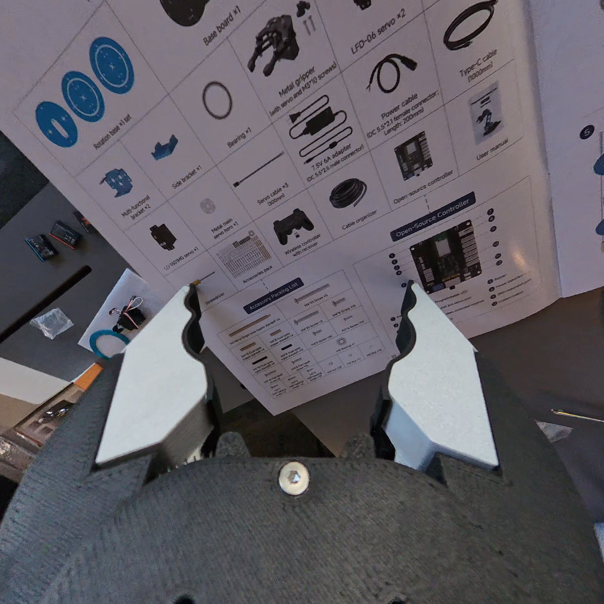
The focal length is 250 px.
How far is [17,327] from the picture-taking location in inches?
28.45

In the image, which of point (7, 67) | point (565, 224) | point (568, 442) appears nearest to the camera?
point (7, 67)

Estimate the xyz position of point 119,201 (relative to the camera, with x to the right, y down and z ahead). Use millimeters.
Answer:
(-91, -50, 126)

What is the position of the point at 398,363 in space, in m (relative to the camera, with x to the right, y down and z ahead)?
(0.030, 0.019, 0.080)

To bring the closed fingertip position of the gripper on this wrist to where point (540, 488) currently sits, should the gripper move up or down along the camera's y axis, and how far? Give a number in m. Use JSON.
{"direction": "down", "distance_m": 0.052}

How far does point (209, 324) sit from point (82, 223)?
24.89 inches

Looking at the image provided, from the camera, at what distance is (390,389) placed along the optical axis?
0.236 ft

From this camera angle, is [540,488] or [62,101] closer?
[540,488]

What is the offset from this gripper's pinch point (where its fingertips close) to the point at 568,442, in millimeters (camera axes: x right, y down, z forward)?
(240, 140, 75)

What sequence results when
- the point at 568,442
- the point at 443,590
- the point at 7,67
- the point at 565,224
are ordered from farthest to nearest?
the point at 568,442, the point at 565,224, the point at 7,67, the point at 443,590

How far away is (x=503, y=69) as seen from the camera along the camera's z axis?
9.4 cm

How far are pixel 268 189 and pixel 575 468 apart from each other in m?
0.38

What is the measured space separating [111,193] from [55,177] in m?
0.03

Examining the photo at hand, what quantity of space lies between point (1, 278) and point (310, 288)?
3.011 ft

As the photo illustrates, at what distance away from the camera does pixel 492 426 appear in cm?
6.3

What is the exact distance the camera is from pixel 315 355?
170 millimetres

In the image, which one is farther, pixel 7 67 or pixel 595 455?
pixel 595 455

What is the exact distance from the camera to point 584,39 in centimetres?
9.5

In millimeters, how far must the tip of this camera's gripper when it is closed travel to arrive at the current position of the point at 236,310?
44

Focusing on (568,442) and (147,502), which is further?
(568,442)

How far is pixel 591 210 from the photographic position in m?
0.13

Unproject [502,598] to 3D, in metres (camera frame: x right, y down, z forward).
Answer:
(0.029, 0.043, 0.037)

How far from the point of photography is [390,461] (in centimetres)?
5.3

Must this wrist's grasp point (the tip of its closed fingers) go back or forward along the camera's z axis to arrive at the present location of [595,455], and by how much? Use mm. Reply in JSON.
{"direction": "forward", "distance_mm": 86}

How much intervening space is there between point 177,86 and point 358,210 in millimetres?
90

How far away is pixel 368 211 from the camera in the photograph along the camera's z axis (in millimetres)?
120

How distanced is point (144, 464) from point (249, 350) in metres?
0.12
